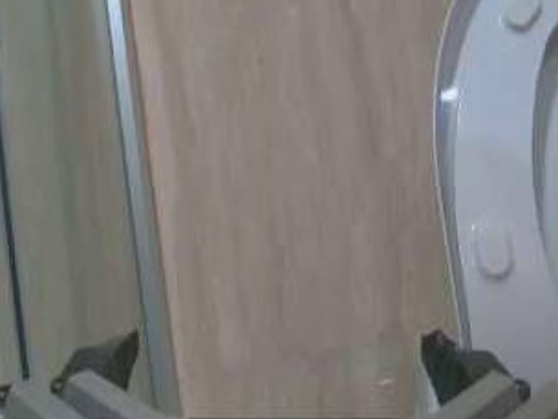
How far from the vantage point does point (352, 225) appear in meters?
0.910

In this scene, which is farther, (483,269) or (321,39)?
(321,39)

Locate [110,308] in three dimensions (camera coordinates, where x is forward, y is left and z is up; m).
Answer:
(0.820, 0.236, -0.101)

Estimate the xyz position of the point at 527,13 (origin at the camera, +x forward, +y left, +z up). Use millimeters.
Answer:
(648, -268, 160)

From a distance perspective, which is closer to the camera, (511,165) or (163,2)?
(511,165)

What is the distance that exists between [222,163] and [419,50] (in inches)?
13.08

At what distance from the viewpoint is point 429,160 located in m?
0.910

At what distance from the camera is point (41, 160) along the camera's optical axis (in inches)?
25.83

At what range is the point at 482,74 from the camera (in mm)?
655

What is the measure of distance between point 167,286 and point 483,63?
52.8 centimetres

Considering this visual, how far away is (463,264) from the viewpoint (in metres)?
0.575

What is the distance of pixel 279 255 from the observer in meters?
0.916

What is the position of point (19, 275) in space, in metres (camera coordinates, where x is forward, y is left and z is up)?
(0.543, 0.243, -0.045)

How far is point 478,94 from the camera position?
64.9cm

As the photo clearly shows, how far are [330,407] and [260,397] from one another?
104 millimetres

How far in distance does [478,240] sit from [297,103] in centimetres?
40.9

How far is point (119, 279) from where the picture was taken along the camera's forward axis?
33.88 inches

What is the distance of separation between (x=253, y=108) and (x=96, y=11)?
0.275 m

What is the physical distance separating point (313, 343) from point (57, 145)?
427 mm

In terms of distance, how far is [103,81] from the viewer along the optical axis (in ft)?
2.984
